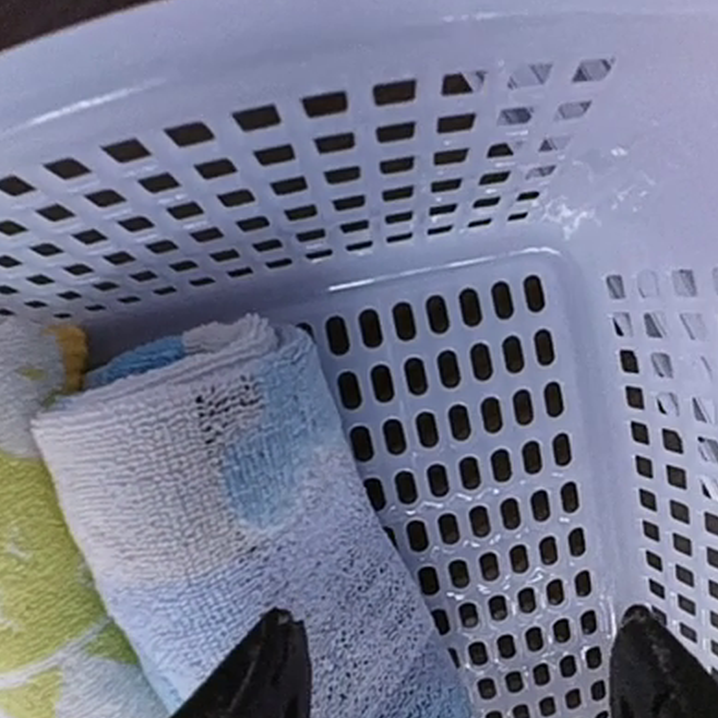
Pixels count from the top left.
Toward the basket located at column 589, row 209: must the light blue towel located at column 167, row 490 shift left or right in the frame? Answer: Right
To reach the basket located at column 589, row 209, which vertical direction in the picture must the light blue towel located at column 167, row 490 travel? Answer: Up
